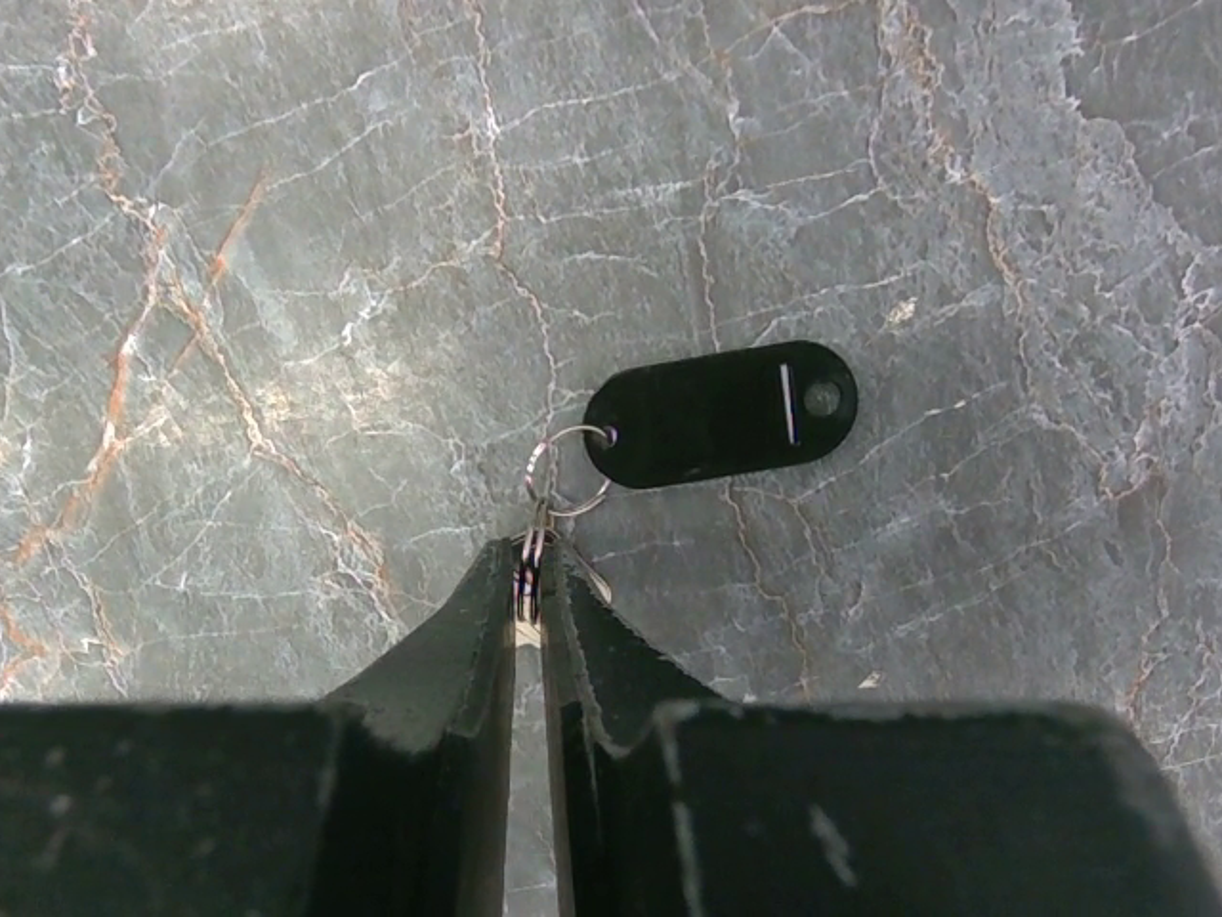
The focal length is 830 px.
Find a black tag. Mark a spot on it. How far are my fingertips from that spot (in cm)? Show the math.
Where the fingertips would meet: pixel (525, 554), depth ≈ 15.0 cm
Black tag: pixel (737, 411), depth ≈ 14.8 cm
Forward = object depth - fingertip depth = 14.8 - 15.0 = -0.2 cm
Right of the fingertips ≈ 3.8 cm
Down from the fingertips ≈ -2.6 cm
Total distance = √(forward² + right² + down²) = √((-0.2)² + 3.8² + (-2.6)²) = 4.6 cm
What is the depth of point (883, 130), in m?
0.135
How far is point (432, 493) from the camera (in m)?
0.156
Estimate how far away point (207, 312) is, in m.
0.148
